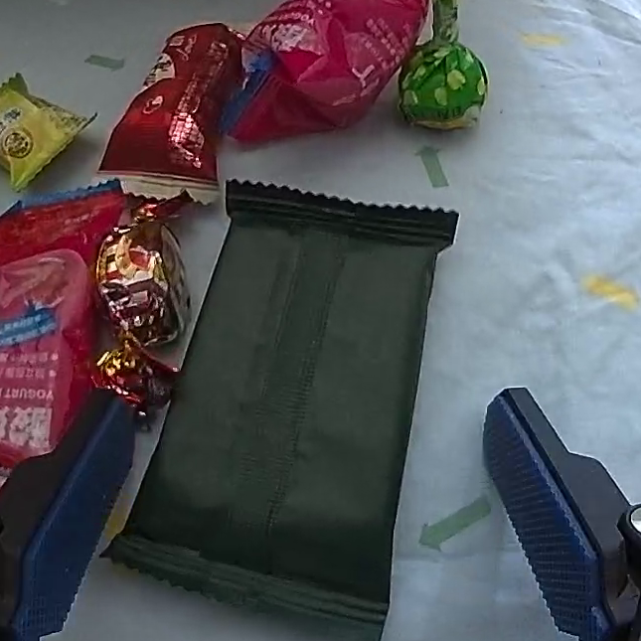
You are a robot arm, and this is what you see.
The location of the snack packet at [319, 58]: how do I move the dark green packet at [269, 493] there, using the camera's left/right, up/down and forward/back? [mm] 10 millimetres right; 87 millimetres up; 30 millimetres forward
Looking at the gripper camera image, is the dark green packet at [269, 493] narrower than 33 millimetres? Answer yes or no. no
